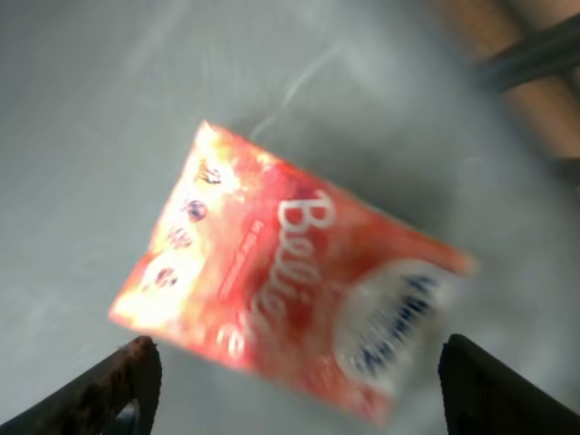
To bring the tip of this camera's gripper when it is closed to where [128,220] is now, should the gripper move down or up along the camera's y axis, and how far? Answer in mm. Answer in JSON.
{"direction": "up", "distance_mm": 33}

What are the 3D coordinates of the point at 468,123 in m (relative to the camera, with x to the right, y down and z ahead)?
(0.062, -0.032, 0.133)

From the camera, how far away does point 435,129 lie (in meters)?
0.133

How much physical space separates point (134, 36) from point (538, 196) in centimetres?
14.8

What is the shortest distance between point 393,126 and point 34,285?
0.127 metres

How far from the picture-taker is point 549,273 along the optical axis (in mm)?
149

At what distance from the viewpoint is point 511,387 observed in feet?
0.217

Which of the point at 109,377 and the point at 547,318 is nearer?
the point at 109,377

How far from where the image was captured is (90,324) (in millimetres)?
131

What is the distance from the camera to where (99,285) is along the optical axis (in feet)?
0.423

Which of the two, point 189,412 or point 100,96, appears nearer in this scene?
point 100,96

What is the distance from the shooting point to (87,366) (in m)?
0.133

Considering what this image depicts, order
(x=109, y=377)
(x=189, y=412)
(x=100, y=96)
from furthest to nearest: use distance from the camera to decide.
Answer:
(x=189, y=412) > (x=100, y=96) > (x=109, y=377)

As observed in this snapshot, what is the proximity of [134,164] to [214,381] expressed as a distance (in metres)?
0.078

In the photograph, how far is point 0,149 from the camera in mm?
118

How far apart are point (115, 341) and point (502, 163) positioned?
0.486 ft

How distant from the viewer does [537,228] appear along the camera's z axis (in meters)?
0.144

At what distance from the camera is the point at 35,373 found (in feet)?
0.432

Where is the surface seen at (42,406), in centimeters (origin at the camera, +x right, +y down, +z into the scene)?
(-4.0, 3.0, 6.4)

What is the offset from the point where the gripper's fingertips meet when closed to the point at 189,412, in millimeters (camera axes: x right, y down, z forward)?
(-38, 35, 43)

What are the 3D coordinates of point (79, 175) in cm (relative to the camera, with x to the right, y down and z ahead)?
(-6.4, -1.3, 12.1)

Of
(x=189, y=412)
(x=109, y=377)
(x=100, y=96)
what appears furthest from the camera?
(x=189, y=412)

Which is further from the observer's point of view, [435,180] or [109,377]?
[435,180]

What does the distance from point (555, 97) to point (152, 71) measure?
0.454ft

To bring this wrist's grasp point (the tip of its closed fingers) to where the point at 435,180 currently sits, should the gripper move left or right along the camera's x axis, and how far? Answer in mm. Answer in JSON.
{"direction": "right", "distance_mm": 49}

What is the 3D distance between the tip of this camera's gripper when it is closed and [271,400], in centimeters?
5.4

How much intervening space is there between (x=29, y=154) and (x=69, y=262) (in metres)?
0.035
